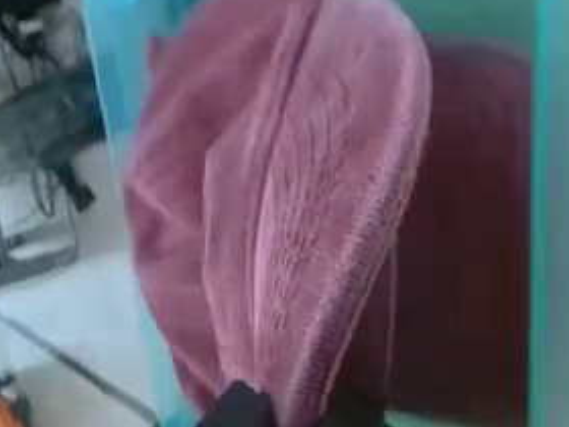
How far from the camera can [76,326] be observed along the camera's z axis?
2567 mm

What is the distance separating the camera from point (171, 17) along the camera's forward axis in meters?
0.27

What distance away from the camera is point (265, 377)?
0.10 metres

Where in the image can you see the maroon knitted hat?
(307, 212)

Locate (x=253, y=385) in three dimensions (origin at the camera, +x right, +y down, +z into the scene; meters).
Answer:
(-0.005, 0.026, 0.099)

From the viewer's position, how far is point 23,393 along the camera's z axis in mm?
3333

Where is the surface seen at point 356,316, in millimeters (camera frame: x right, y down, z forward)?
(10, 14, 91)

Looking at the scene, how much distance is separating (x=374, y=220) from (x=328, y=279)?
0.01m

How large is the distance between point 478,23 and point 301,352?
16.0 centimetres

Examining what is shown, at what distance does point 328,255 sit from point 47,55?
7.660 feet

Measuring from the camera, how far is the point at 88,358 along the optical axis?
2.56 m

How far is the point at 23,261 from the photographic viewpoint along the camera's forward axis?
7.690 feet

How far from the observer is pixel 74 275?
8.080 feet

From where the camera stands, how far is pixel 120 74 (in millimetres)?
264
